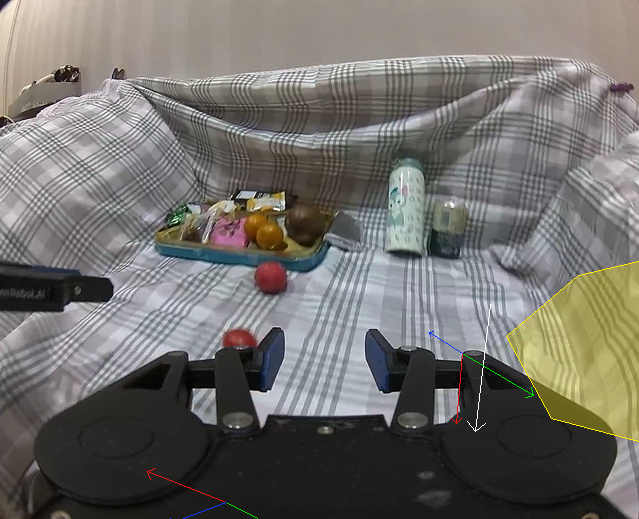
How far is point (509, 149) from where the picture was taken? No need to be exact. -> 39cm
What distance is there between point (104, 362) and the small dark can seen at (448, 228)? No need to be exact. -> 51cm
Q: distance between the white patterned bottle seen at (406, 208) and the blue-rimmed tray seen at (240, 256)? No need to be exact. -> 27cm
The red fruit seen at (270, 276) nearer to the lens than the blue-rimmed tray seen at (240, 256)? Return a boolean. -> True
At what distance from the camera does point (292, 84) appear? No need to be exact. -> 46cm
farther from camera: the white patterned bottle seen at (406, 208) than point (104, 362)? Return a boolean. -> True
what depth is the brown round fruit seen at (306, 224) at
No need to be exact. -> 44cm
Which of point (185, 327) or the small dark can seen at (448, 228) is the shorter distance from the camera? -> Point (185, 327)
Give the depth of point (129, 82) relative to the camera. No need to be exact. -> 53cm
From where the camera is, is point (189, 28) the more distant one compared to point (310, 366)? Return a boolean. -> True
